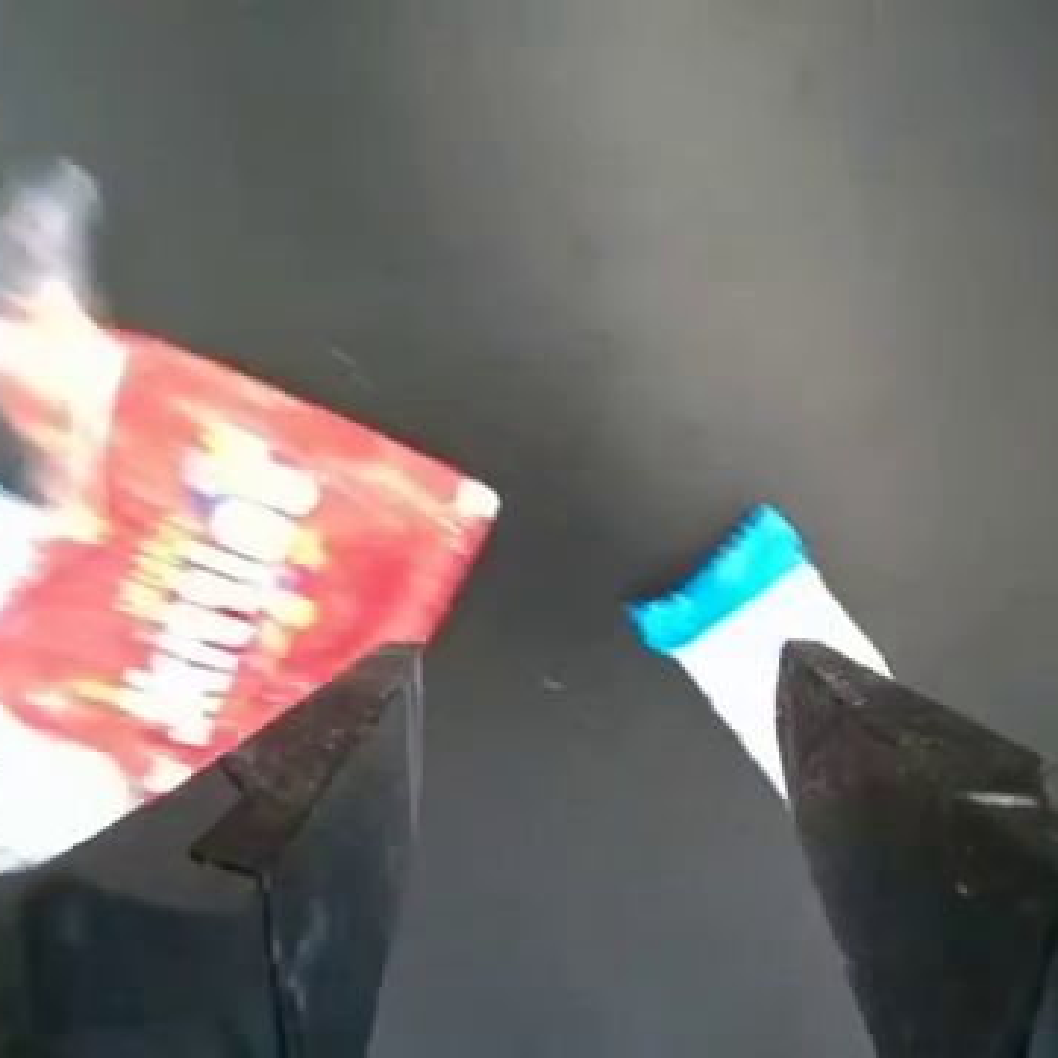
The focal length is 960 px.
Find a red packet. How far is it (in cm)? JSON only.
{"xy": [274, 559], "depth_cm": 16.7}
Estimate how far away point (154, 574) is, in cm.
16.3
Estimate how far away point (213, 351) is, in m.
0.182
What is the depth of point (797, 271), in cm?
17.8
